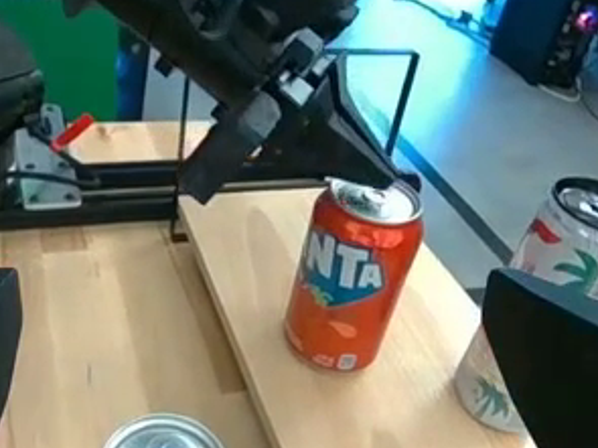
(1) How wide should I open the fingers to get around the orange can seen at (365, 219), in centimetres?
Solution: Approx. 6.1 cm.
